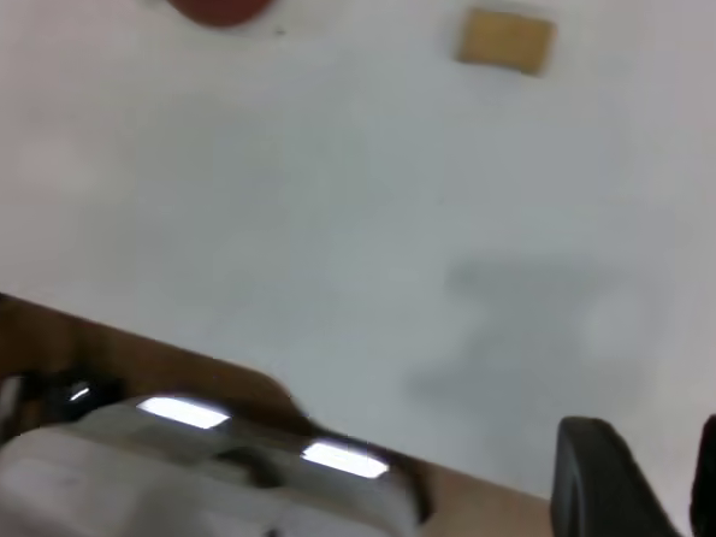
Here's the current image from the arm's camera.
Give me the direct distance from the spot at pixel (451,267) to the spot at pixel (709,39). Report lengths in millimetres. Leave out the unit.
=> 233
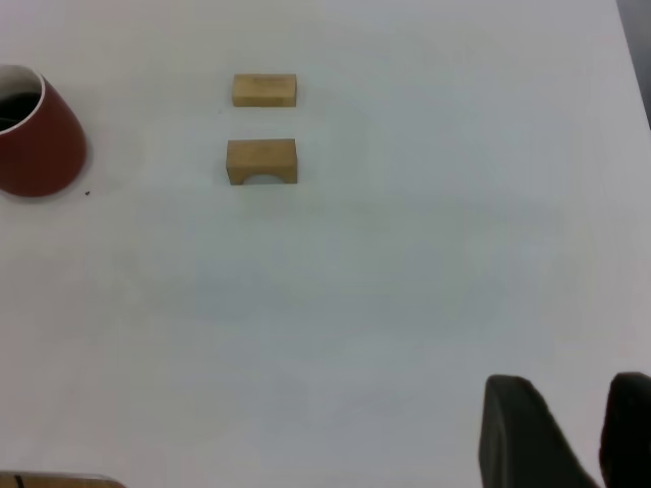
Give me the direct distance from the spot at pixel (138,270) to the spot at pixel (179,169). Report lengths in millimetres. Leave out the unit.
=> 106
